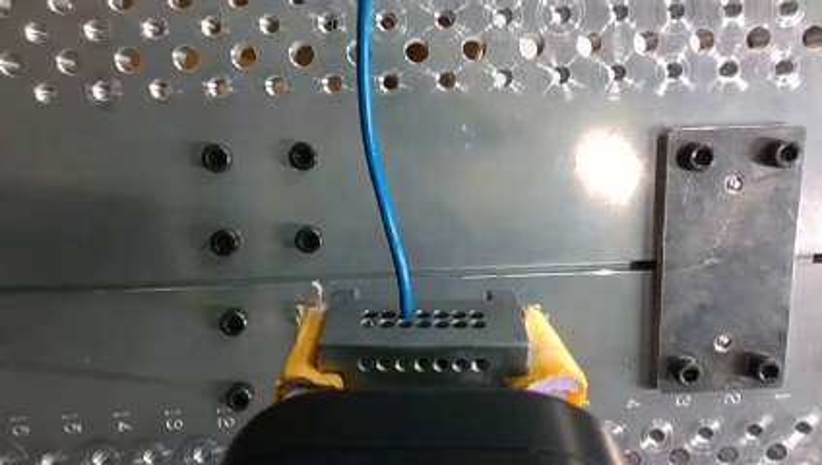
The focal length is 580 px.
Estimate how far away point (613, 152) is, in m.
0.213
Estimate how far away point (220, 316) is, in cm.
22.1
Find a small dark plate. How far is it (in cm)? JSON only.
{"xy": [727, 258], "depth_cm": 21.7}
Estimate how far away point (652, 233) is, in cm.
21.9
